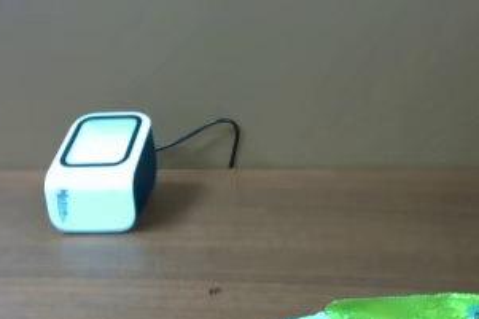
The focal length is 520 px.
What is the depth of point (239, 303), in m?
0.405
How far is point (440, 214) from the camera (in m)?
0.518
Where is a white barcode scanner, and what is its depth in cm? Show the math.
Position in the image: (102, 173)
Edges: (48, 172), (155, 172)
Size in pixels = 155 - 48 = 107 px
Actual size ≈ 10.2 cm
Depth = focal length * actual size / size in pixels = 520 * 10.2 / 107 = 49.6 cm
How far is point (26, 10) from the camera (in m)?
0.587
